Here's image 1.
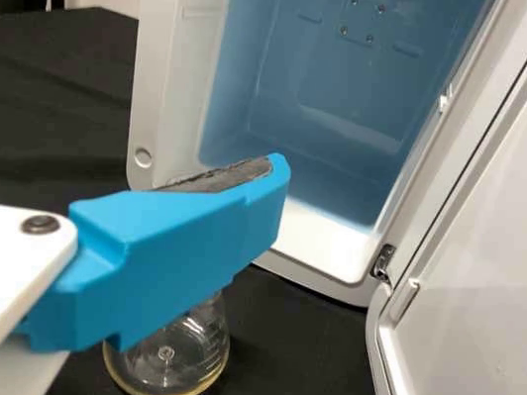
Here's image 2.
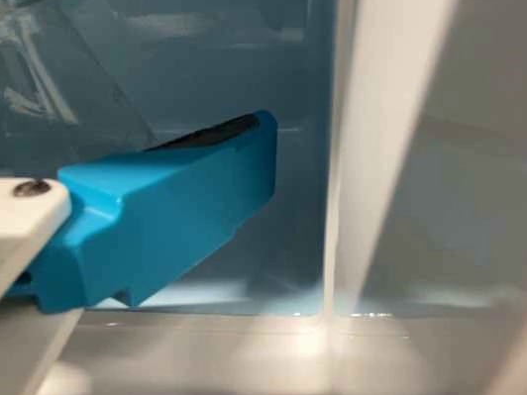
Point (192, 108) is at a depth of 25.0 cm.
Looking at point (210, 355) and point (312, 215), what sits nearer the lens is point (210, 355).
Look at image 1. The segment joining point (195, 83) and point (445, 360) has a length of 30.1 cm.
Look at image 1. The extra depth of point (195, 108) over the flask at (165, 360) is 14.8 cm.
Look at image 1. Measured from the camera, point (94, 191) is 43.7 cm away.
